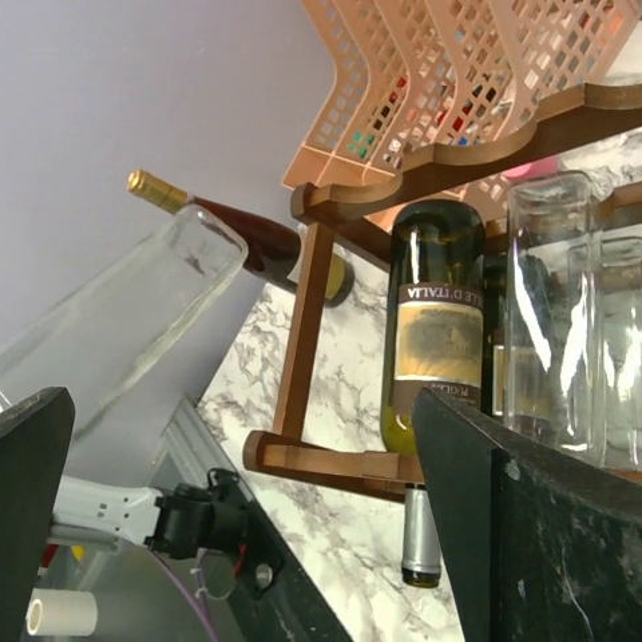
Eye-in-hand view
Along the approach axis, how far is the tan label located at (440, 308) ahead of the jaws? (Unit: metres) ~0.205 m
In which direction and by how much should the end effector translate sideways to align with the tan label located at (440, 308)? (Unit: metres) 0.136 m to the right
